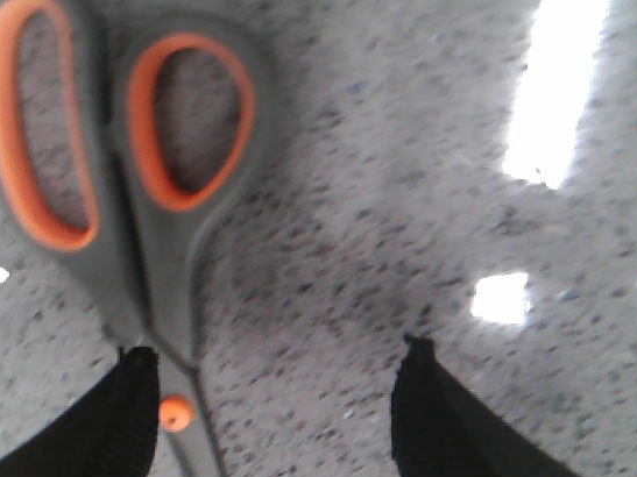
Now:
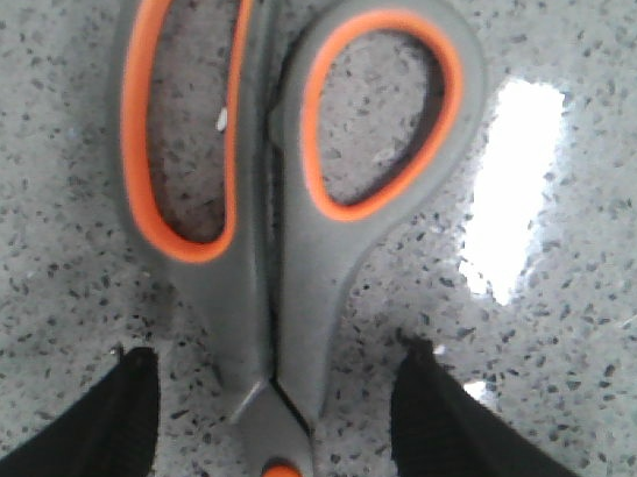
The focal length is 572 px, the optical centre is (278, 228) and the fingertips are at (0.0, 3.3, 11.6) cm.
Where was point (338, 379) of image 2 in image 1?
[210, 331]
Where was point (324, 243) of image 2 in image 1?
[170, 228]
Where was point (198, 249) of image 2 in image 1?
[76, 239]
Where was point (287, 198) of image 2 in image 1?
[134, 194]
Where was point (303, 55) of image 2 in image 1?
[120, 78]
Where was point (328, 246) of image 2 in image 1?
[174, 230]
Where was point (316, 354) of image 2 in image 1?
[181, 314]
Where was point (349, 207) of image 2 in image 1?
[188, 196]
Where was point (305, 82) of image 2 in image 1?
[127, 99]
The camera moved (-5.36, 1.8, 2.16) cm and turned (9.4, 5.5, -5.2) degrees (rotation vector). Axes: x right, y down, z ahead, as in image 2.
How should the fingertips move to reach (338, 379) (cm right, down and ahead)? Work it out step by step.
Same point in image 1: (210, 331)
Lens distortion: small
Without the rotation = (210, 331) rotated by (-9.4, -5.5, 5.2) degrees = (135, 425)
Shift in x = 135 - 338 = -203 px
Pixels from centre = 135 - 278 = -143 px
Depth = (focal length * move right - pixels from centre * move ahead) / shift = (572 * (-5.36) - (-143) * 2.16) / (-203) = (-3065.92 - (-308.88)) / (-203) = -2757.04 / (-203) = 13.6 cm
Right of the camera = (x - centre x) * depth / focal length = (338 - 278) * 13.6 / 572 = 1.4 cm
Down from the camera = (y - centre y) * depth / focal length = (379 - 228) * 13.6 / 572 = 3.6 cm
From the fingertips = (right, down, depth) - fingertips = (1.4, 3.6, 13.6) - (0.0, 3.3, 11.6) = (1.4, 0.3, 2.0) cm
Between the fingers? no
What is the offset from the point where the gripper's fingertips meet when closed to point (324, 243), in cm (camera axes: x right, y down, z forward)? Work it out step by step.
Same point in image 1: (170, 228)
Lens distortion: small
Without the rotation = (170, 228) rotated by (-9.4, -5.5, 5.2) degrees = (106, 311)
Shift in x = 106 - 324 = -218 px
Pixels from centre = 106 - 278 = -172 px
Depth = (focal length * move right - pixels from centre * move ahead) / shift = (572 * (-5.36) - (-172) * 2.16) / (-218) = (-3065.92 - (-371.52)) / (-218) = -2694.4 / (-218) = 12.4 cm
Right of the camera = (x - centre x) * depth / focal length = (324 - 278) * 12.4 / 572 = 1.0 cm
Down from the camera = (y - centre y) * depth / focal length = (243 - 228) * 12.4 / 572 = 0.3 cm
From the fingertips = (right, down, depth) - fingertips = (1.0, 0.3, 12.4) - (0.0, 3.3, 11.6) = (1.0, -3.0, 0.8) cm
Between the fingers? no
